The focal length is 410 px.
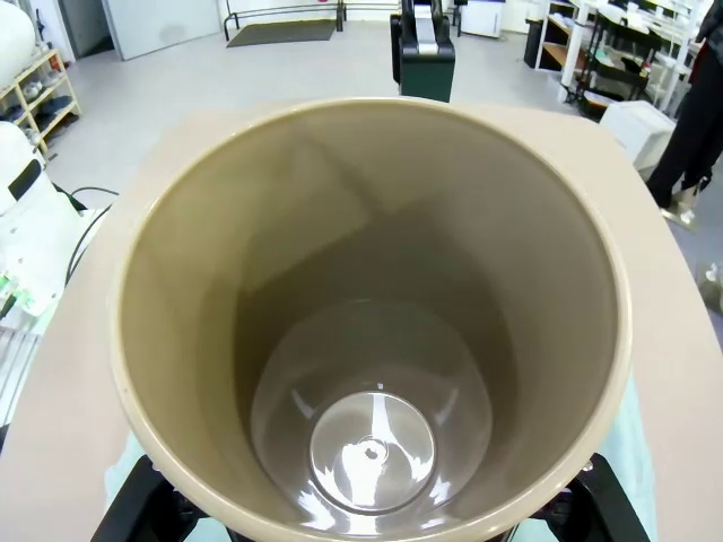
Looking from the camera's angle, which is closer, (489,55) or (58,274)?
(58,274)

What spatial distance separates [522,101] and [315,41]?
5.406 feet

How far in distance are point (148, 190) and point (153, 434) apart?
394mm

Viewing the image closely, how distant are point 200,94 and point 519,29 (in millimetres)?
2861

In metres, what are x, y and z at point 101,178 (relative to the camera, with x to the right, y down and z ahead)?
(-1.424, -0.542, 1.836)

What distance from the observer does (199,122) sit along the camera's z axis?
0.47 m

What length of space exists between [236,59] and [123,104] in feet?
2.96

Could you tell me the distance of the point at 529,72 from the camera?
8.535 ft

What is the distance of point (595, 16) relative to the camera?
5.671ft

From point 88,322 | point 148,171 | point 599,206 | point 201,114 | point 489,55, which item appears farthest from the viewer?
point 489,55

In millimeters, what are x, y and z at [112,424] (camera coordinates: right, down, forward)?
(-176, 100, 234)

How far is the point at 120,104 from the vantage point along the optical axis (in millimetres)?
2387

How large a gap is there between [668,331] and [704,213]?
6.980 ft

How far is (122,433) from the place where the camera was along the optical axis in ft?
0.76

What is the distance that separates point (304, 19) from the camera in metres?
3.10

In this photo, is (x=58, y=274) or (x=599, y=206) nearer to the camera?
(x=599, y=206)

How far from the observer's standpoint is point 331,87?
7.443 feet

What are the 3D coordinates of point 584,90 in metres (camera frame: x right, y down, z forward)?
(1.414, -1.225, 2.198)

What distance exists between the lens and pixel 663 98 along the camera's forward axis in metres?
2.17

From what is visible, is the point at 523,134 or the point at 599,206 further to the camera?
the point at 523,134

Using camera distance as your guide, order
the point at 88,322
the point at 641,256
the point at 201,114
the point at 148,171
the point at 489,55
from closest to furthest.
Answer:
the point at 88,322, the point at 641,256, the point at 148,171, the point at 201,114, the point at 489,55

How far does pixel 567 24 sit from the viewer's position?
209.1cm

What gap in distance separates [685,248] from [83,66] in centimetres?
523.5
